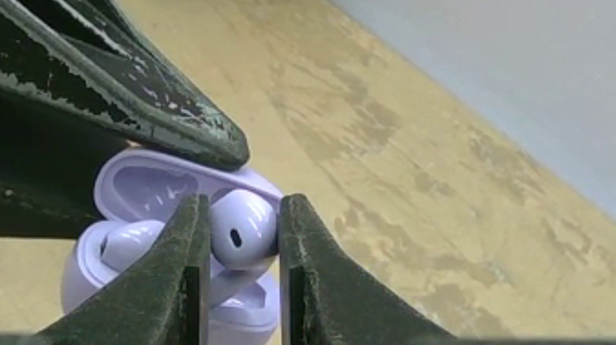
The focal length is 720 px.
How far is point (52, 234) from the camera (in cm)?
16.7
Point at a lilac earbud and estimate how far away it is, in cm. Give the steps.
Position in the image: (242, 214)
Edge pixels: (244, 190), (244, 269)
Apparent size = 269 - 190 = 79 px
Real size ≈ 1.6 cm
Depth = focal length × real size / apparent size = 720 × 1.6 / 79 = 14.6 cm
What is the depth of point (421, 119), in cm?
53.3
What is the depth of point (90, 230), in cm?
15.5
